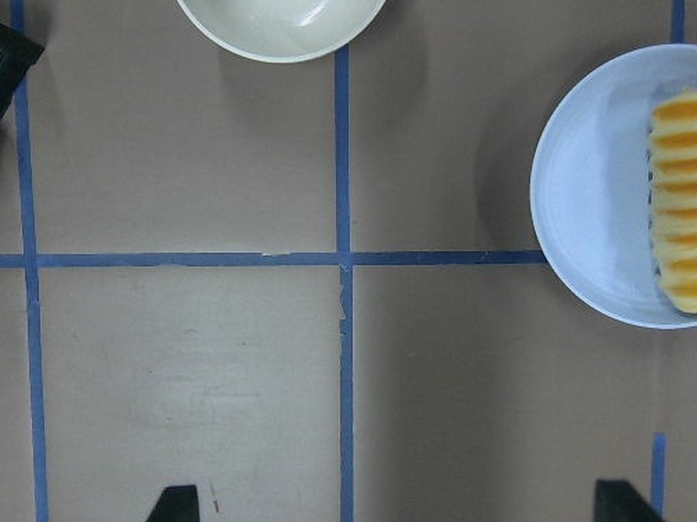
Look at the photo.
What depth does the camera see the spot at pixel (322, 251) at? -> Close to 484 mm.
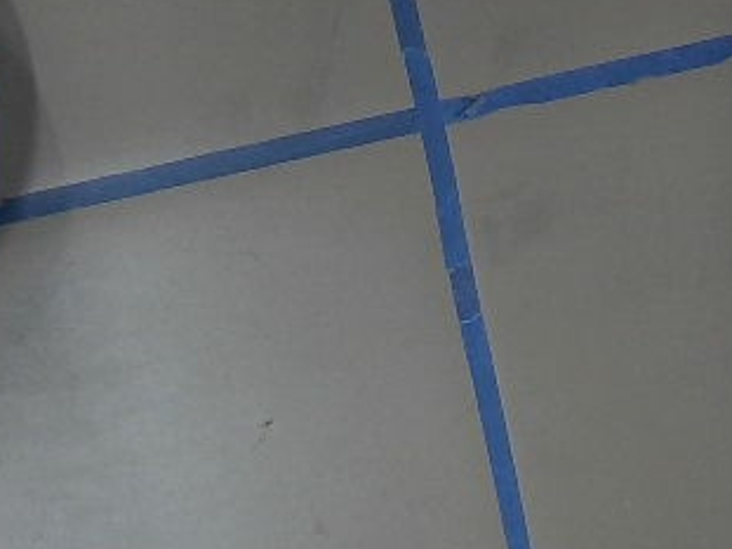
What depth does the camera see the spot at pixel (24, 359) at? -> Close to 462 mm.
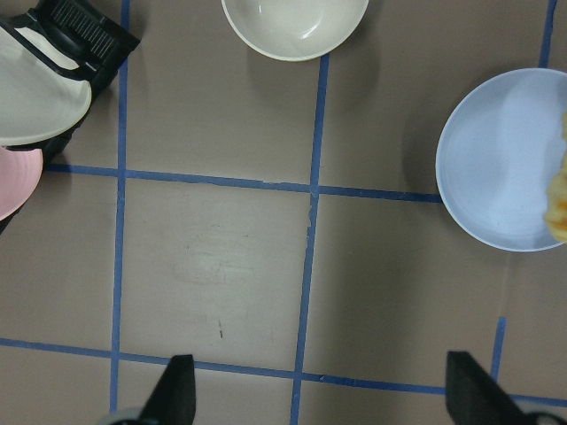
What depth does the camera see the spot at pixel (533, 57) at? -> Close to 459 mm.
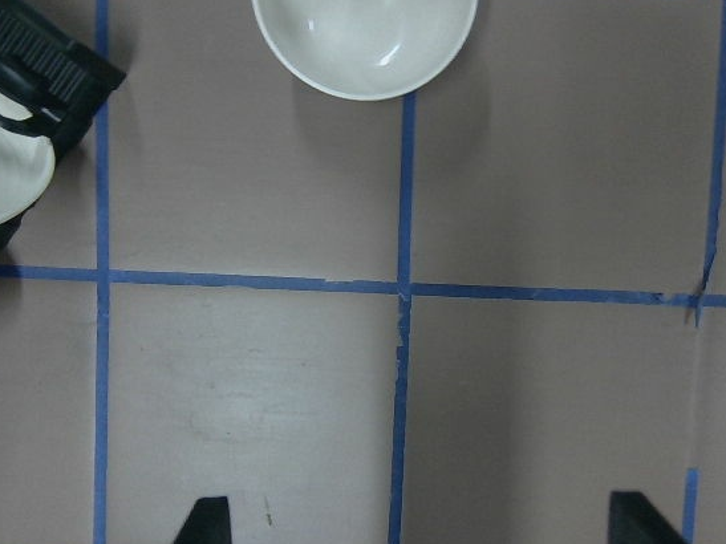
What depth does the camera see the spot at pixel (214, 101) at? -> Close to 478 mm.
